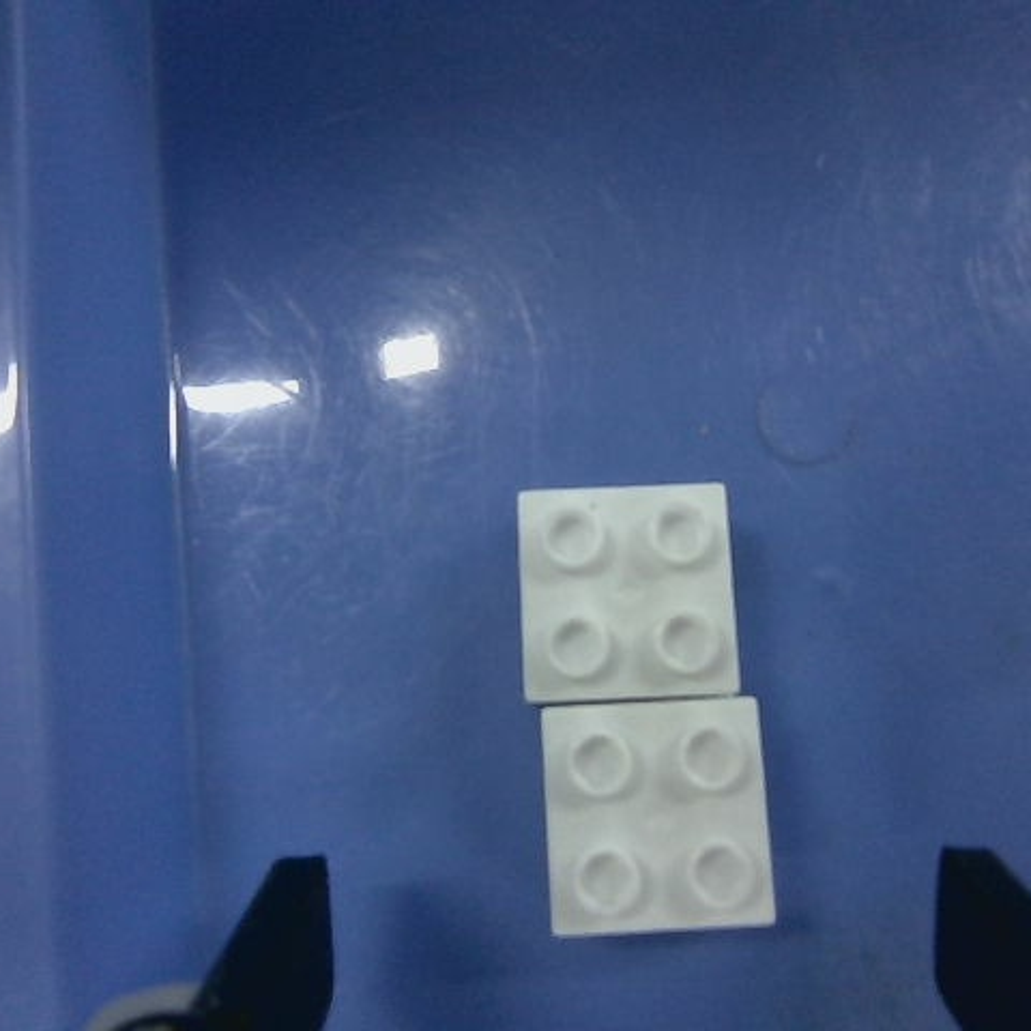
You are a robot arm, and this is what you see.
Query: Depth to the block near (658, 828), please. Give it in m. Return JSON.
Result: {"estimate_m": 0.140}
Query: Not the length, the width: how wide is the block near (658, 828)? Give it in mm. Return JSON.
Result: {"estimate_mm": 31}
